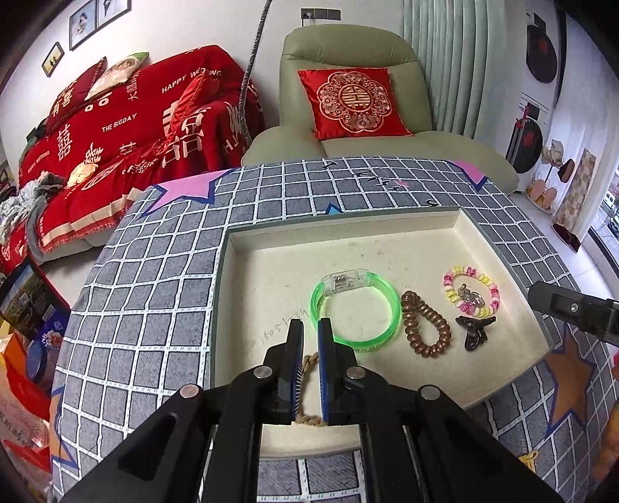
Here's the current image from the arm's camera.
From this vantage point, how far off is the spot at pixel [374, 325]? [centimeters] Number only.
19.5
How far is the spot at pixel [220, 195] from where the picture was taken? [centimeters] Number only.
35.2
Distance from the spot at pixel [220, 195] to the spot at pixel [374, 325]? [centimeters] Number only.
30.2
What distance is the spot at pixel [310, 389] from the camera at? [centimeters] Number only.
16.1
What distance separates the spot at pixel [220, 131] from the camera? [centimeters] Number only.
67.0
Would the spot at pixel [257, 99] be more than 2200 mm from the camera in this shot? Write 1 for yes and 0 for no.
0
